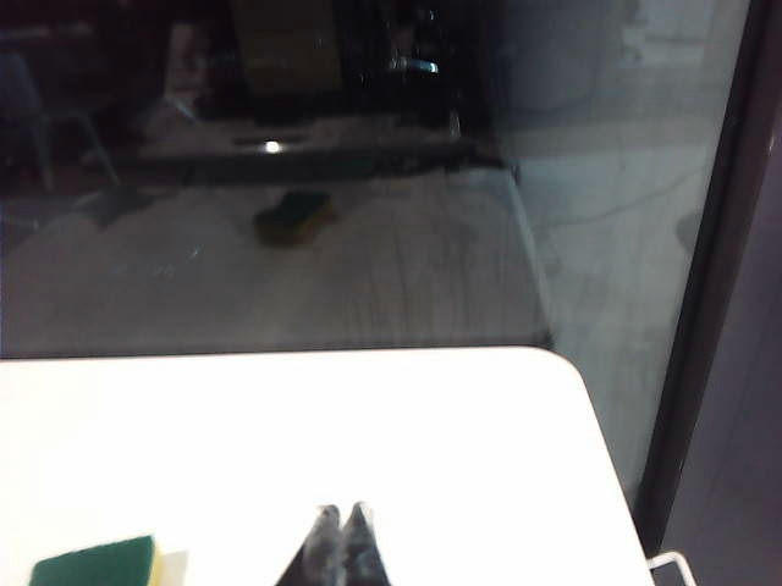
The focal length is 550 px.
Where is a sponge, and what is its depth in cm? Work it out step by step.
Position in the image: (128, 562)
Endpoints: (42, 560), (159, 560)
Span in the image = 159 - 42 = 117 px
Physical span ≈ 6.9 cm
Distance from the camera = focal length × physical span / span in the image = 550 × 6.9 / 117 = 32.4 cm
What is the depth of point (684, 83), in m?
0.428
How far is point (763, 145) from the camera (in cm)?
40.2
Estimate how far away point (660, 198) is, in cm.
47.7
